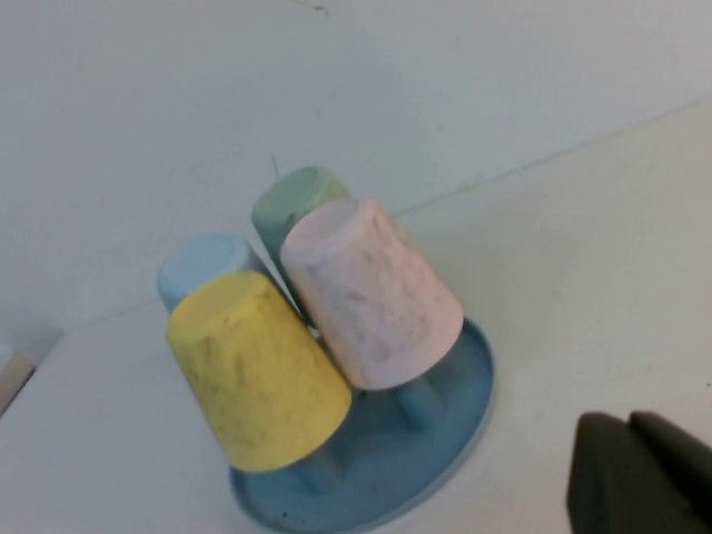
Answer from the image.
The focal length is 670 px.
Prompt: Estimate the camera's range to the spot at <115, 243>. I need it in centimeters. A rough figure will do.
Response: Its depth is about 72 centimeters.

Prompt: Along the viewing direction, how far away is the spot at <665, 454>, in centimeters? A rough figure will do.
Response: Maybe 10 centimeters.

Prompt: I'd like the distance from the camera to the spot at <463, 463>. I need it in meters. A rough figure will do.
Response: Depth: 0.37 meters.

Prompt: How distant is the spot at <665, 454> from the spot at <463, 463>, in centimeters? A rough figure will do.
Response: They're about 28 centimeters apart.

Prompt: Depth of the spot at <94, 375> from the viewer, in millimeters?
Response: It's roughly 692 millimeters from the lens.

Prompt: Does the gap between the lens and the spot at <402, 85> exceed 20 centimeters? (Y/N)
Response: Y.

